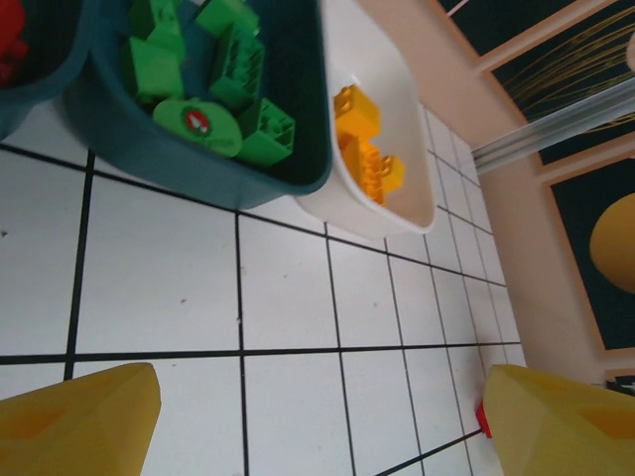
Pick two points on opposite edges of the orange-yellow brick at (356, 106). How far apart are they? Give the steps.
Real size ≈ 4.4 cm
Edge pixels: (355, 85), (358, 137)
Apparent size = sqrt((358 - 355)^2 + (137 - 85)^2) = 52 px
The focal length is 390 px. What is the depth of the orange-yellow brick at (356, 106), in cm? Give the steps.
Distance = focal length * real size / apparent size = 390 * 4.4 / 52 = 33.0 cm
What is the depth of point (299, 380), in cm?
28.3
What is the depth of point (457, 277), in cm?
55.4
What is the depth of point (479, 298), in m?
0.594
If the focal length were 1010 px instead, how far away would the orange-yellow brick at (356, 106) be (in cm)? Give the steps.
Distance = focal length * real size / apparent size = 1010 * 4.4 / 52 = 85.5 cm
